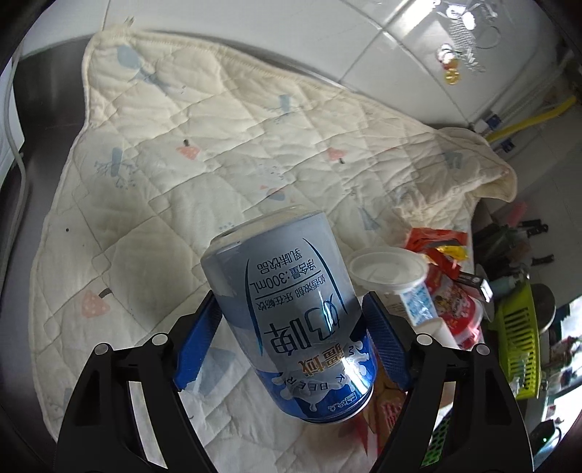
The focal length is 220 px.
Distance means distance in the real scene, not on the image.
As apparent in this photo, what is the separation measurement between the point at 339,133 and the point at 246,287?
0.294 metres

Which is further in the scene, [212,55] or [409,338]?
[212,55]

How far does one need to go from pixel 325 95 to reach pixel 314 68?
4.7 cm

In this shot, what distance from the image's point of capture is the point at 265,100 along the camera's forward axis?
228 mm

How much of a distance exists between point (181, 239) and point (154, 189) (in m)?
0.058

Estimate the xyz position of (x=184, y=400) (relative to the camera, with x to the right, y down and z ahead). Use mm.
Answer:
(-79, 120, 116)

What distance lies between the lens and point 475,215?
0.567 m

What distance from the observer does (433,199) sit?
0.362 m

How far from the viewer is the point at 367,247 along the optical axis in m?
0.287

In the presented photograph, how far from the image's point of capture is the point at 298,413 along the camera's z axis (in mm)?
82

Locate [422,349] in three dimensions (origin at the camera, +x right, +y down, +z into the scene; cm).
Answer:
(4.8, 4.2, 6.4)

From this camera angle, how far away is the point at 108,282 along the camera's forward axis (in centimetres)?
12.6

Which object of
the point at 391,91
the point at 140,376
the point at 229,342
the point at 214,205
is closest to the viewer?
the point at 140,376

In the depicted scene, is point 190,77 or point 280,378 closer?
point 280,378

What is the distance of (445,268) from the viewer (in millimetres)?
274

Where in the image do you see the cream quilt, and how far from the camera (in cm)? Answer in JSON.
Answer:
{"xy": [182, 164], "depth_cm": 20.5}

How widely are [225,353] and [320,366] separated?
102 mm

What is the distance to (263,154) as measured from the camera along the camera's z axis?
26.5 cm
